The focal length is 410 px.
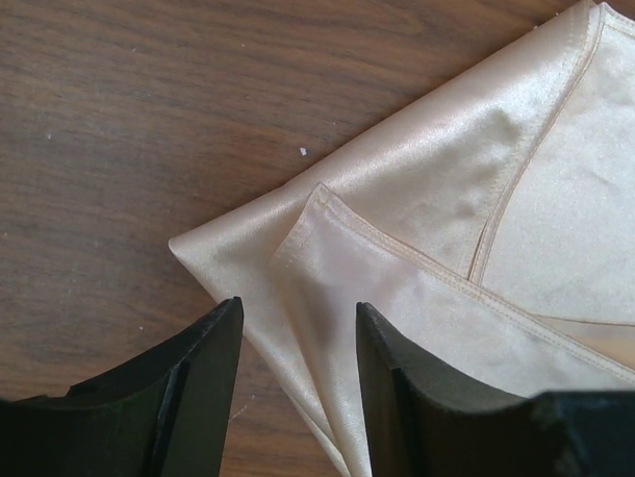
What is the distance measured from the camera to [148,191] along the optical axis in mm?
185

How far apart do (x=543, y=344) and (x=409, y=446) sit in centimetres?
19.7

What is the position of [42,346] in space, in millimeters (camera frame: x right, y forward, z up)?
(-130, 189, -51)

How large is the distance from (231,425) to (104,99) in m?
0.168

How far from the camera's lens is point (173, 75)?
17.9 cm

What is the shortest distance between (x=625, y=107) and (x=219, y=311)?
22.6cm

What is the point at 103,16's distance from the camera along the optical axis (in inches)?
6.76

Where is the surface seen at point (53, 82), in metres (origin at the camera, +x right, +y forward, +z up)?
(-0.113, 0.173, 0.066)

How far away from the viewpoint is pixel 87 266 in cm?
18.7

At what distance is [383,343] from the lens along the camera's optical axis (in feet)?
0.334

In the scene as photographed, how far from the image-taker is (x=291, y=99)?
188 mm

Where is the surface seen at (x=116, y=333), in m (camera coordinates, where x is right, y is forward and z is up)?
(-0.097, 0.193, -0.046)

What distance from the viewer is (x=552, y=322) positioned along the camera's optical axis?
0.224m

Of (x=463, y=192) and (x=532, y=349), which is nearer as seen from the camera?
(x=463, y=192)

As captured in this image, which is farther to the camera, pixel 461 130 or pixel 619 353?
pixel 619 353

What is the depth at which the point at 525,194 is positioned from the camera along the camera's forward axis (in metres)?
0.208

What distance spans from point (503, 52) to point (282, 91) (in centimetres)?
10.2

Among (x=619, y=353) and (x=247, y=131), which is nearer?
(x=247, y=131)

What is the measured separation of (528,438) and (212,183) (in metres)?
0.172

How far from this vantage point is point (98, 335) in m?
0.192

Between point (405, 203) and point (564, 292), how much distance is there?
11.1 cm
